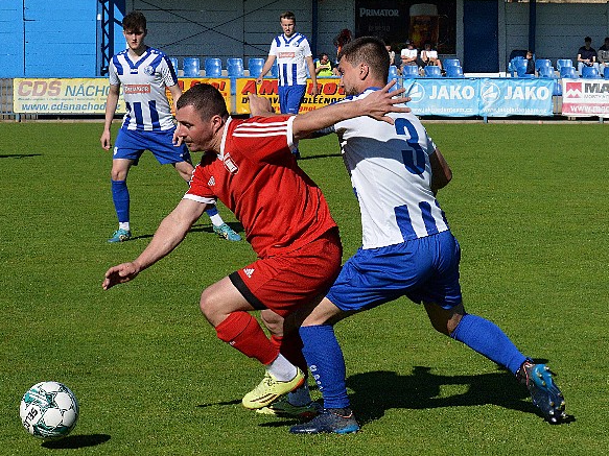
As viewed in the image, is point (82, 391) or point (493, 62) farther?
point (493, 62)

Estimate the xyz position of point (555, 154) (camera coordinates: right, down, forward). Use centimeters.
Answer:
(423, -123, 1923)

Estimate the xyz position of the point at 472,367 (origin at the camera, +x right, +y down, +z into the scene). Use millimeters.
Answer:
(938, 781, 6366)

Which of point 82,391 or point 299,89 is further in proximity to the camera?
point 299,89

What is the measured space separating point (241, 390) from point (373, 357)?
102cm

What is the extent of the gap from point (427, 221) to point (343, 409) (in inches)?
37.0

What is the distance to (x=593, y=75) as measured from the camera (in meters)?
33.4

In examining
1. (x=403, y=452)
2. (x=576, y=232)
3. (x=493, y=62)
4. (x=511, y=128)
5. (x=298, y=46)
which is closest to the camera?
(x=403, y=452)

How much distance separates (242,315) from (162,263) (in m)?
4.57

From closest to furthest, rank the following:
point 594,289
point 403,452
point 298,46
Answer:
point 403,452, point 594,289, point 298,46

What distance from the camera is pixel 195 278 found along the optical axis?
9.09m

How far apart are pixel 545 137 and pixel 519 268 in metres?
14.7

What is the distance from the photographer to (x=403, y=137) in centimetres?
512

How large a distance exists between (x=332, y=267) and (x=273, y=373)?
0.58 meters

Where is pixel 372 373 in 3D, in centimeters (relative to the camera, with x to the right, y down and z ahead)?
(37, 80, 630)

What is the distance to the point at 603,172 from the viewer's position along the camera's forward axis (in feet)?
53.6

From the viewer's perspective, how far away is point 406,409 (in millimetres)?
5593

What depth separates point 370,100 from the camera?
4.66m

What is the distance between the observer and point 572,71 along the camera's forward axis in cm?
3451

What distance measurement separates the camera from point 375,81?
17.1ft

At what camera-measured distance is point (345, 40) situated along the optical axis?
12898 millimetres

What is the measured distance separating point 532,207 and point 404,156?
315 inches

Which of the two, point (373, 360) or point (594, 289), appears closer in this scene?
point (373, 360)
